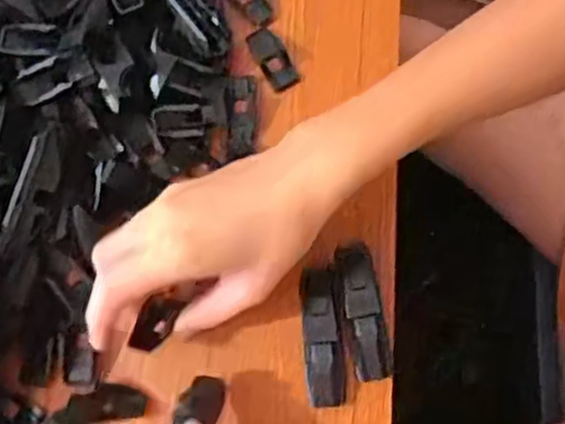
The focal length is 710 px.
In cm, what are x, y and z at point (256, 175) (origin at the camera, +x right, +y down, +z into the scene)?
(-1.2, -1.8, 34.9)

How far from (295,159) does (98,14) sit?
0.146 m

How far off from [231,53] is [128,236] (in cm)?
14.4

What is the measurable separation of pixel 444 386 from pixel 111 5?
1.752 ft

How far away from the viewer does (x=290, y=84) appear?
1.428ft

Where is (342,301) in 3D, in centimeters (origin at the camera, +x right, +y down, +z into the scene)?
(3.3, 4.7, 38.0)

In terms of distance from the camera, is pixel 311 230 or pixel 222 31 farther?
pixel 222 31

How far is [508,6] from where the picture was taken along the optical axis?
13.55 inches

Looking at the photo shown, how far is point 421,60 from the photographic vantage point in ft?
1.173

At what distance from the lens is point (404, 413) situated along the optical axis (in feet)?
2.511

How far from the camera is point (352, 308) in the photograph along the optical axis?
1.235 ft

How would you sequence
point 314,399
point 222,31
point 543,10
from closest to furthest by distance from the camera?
point 543,10, point 314,399, point 222,31

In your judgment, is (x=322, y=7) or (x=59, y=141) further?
(x=322, y=7)

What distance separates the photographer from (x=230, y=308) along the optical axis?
364 mm

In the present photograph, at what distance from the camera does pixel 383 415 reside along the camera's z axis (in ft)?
1.254

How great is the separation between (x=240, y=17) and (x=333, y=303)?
0.194 m

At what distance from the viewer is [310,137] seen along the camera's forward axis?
357 mm

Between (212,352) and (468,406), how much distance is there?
0.433 m

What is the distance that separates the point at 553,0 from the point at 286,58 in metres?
0.169

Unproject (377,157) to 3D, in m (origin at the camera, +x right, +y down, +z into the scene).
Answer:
(0.048, -0.028, 0.354)

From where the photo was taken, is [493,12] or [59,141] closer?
[493,12]

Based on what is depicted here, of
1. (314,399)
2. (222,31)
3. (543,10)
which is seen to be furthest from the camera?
(222,31)

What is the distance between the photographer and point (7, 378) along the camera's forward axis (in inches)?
15.88
